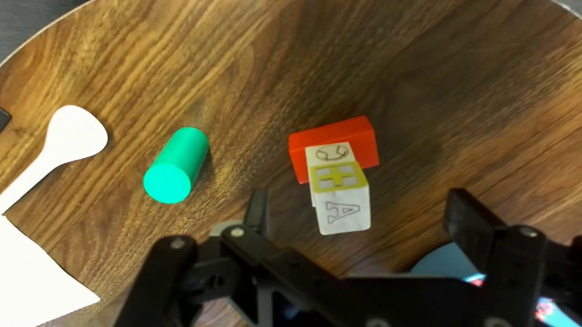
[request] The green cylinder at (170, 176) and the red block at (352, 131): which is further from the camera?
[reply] The red block
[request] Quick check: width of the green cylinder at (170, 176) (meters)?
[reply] 0.028 meters
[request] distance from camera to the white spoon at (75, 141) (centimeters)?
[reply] 24.3 centimeters
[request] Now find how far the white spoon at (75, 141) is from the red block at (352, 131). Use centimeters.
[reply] 20.0 centimeters
